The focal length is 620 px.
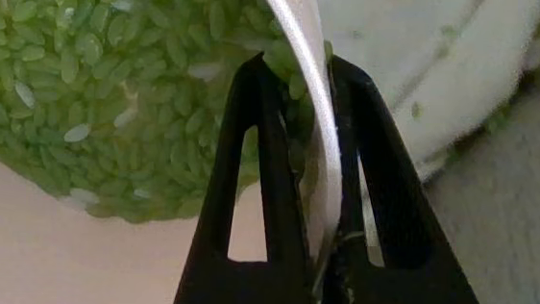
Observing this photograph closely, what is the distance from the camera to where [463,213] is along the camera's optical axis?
31.0 centimetres

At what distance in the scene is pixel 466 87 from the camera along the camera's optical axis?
0.330 metres

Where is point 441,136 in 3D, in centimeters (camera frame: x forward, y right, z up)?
(34.6, 9.4, 1.0)

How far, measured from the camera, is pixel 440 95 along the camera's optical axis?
0.335 meters

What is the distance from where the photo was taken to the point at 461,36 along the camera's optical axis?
31.9 cm

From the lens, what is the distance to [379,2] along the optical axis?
0.320 metres

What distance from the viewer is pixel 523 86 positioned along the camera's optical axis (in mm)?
329

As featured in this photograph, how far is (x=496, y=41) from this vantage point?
317mm

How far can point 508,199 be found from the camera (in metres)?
0.280

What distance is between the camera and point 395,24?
0.323 metres
